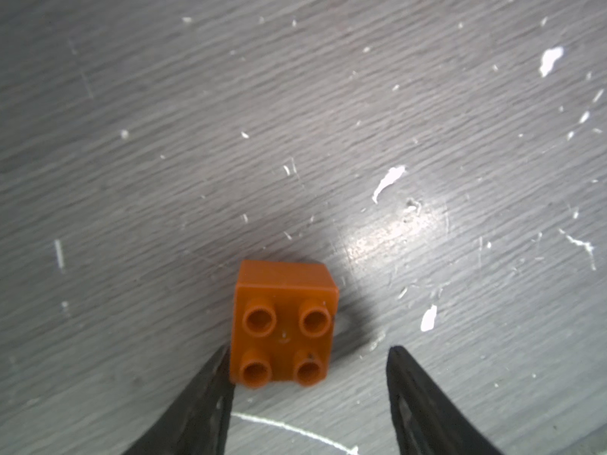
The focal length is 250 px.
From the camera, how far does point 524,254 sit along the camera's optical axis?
0.111 m

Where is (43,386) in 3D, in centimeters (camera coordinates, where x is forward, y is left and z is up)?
(9.0, 8.9, -5.1)

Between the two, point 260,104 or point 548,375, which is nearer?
point 260,104

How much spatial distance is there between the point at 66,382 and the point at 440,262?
0.144 meters

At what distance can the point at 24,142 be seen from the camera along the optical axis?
2.89 inches

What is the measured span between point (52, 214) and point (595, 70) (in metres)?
0.201

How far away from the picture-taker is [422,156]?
0.093 m

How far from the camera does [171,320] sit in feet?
0.302

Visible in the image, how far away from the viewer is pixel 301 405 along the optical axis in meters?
0.109

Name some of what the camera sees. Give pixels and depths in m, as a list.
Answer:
- small orange lego brick [285,323]: 0.076 m

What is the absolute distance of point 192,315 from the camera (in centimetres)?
9.3

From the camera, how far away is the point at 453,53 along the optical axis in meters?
0.087

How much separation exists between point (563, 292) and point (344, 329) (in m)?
0.107

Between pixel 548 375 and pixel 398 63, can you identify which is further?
pixel 548 375

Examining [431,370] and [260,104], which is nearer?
[260,104]

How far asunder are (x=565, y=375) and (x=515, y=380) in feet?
0.102

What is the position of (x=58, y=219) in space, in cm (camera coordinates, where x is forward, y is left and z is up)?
(7.9, 7.6, 0.2)

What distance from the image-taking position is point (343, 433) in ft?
0.382
